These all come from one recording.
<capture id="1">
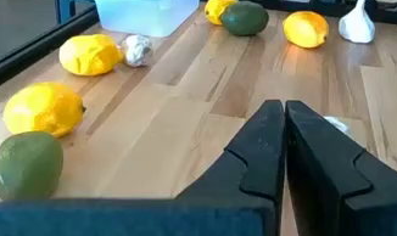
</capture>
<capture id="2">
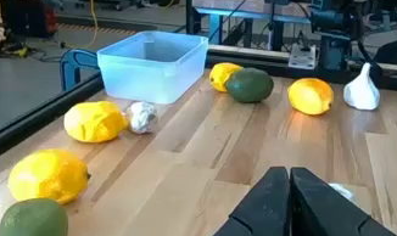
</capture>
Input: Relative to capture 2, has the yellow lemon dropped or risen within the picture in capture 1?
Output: Risen.
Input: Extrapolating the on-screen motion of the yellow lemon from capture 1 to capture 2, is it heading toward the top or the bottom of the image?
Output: The bottom.
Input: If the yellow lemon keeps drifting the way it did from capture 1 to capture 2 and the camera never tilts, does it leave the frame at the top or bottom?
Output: Bottom.
